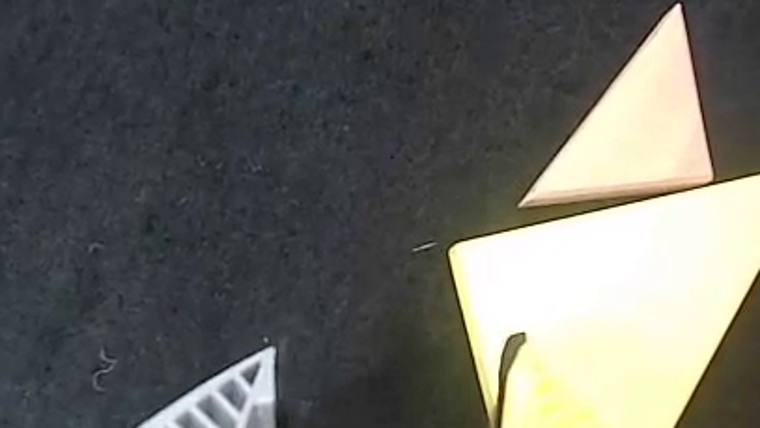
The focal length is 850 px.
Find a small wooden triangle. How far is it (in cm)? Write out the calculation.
Position in the image: (635, 135)
Edges: (597, 103), (702, 184)
Apparent span = sqrt((702 - 597)**2 + (184 - 103)**2) = 133 px
Real span ~ 2.5 cm
Distance from the camera = focal length * real span / apparent span = 850 * 2.5 / 133 = 16.0 cm
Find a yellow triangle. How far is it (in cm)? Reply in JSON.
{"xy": [632, 285], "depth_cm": 14.8}
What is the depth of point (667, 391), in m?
0.148
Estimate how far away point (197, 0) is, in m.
0.161
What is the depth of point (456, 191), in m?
0.156
